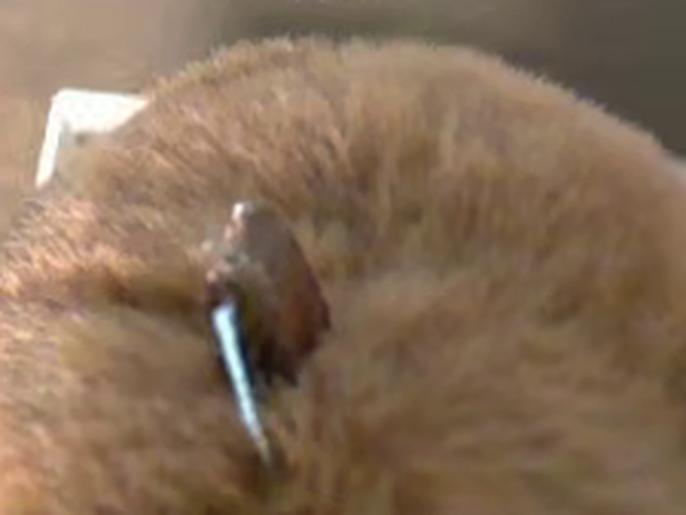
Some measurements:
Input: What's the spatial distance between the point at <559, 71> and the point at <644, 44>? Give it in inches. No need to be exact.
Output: 1 inch
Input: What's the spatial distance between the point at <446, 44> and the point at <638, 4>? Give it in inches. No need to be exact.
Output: 2 inches
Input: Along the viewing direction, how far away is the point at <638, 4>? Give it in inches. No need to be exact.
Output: 13 inches
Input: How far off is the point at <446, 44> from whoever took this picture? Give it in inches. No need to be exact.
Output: 13 inches
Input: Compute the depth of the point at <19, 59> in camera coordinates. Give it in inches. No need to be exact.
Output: 13 inches
